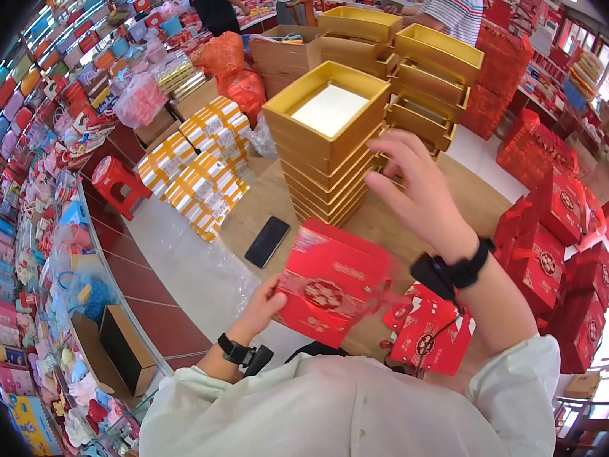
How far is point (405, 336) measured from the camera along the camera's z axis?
0.546 metres

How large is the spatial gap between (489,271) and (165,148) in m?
1.550

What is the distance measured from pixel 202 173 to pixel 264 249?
76.7cm

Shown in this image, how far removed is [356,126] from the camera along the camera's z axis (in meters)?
0.289

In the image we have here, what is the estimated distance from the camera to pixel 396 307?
23.33 inches

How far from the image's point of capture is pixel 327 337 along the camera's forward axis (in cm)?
35.4

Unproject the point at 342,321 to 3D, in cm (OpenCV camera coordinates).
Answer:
(5.9, 14.5, 34.1)

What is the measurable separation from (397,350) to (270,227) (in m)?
0.523

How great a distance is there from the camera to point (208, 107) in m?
1.284

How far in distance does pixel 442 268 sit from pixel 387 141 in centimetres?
15.6

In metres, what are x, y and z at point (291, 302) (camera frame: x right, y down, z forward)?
(-0.021, 0.115, 0.350)

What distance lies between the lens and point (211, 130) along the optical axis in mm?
1266

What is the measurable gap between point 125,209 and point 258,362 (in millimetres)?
2207

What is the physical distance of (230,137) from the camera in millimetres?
1389

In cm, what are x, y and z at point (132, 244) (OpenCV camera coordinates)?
(-157.6, 13.9, 171.5)

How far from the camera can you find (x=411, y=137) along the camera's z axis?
22.1 cm

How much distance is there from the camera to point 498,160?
4.693ft

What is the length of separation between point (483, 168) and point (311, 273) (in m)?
1.938
